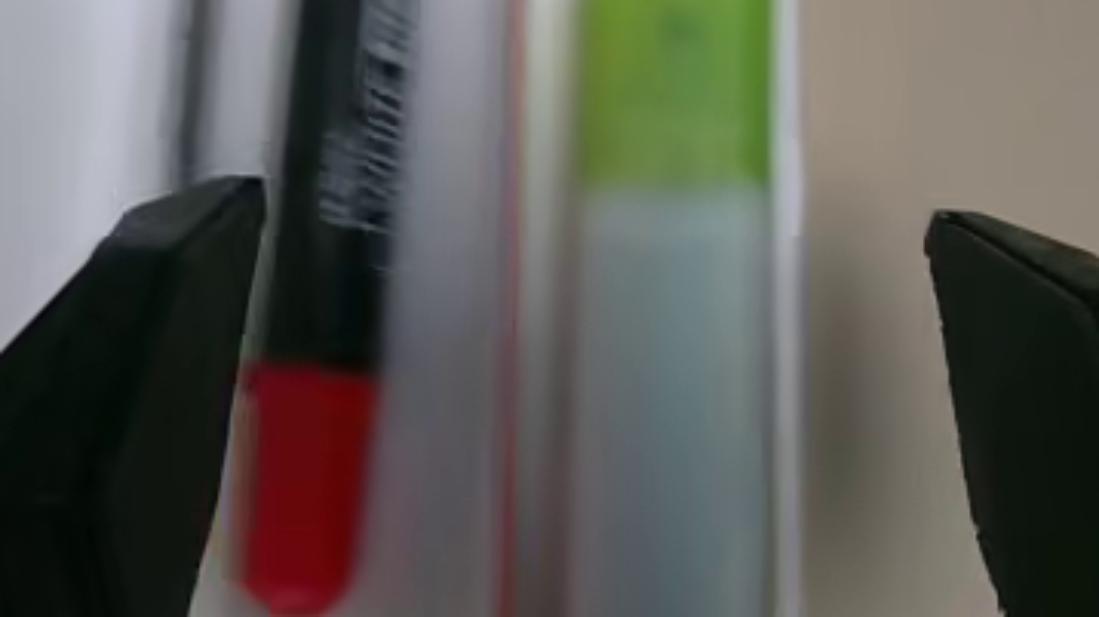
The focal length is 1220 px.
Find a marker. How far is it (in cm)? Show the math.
Location: (314, 385)
Edge pixels: (283, 167), (402, 180)
Span in the image = sqrt((402 - 283)**2 + (180 - 167)**2) = 120 px
True span ~ 1.6 cm
Depth = focal length * true span / span in the image = 1220 * 1.6 / 120 = 16.3 cm
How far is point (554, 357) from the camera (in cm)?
16.6
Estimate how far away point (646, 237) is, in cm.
16.3
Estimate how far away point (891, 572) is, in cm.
15.7
